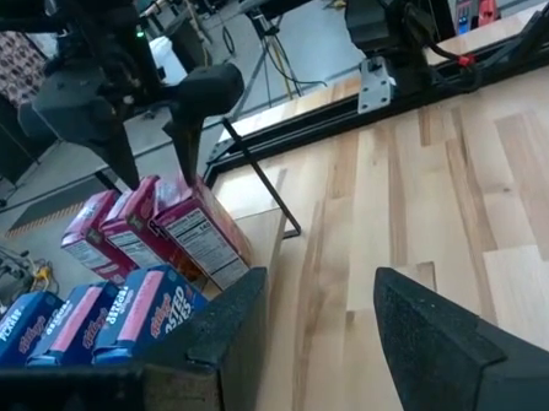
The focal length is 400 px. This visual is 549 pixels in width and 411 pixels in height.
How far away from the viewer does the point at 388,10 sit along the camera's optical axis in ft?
1.579

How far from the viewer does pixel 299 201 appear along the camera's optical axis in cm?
55.3

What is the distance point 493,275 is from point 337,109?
39.5 cm

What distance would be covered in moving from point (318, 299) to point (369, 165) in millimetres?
209

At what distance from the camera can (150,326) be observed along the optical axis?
260 millimetres

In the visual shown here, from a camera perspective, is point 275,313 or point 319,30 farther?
point 319,30

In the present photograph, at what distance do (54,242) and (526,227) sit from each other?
136.58 inches

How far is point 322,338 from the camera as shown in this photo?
0.378 meters

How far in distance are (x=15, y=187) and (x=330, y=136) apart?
5.626 meters

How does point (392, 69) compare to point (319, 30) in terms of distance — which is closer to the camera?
point (392, 69)

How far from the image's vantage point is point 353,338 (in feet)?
1.184

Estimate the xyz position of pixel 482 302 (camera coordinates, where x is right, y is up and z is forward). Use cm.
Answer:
(17.4, -8.1, 32.4)

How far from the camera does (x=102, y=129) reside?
0.281 metres

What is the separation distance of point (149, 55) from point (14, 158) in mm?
5766

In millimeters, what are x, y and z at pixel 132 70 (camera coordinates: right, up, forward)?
(-105, 99, 298)

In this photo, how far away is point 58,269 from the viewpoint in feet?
9.214

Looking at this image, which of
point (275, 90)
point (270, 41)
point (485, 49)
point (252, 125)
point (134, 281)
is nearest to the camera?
point (134, 281)

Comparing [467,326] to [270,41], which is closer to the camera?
[467,326]

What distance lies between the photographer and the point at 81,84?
0.276m

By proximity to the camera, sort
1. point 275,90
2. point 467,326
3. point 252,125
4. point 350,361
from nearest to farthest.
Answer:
point 467,326 → point 350,361 → point 252,125 → point 275,90

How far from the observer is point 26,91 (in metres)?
5.357

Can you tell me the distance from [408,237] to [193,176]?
0.228 m

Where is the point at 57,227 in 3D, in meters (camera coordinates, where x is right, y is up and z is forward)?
(-1.825, -0.188, 3.382)
